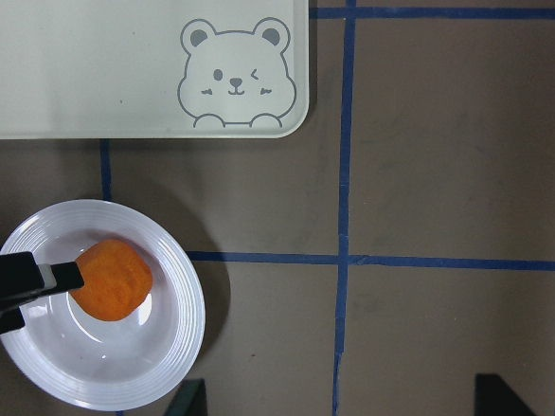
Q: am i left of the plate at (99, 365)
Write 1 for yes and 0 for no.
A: 0
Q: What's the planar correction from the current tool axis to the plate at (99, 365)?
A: left by 9.3 inches, down by 4.7 inches
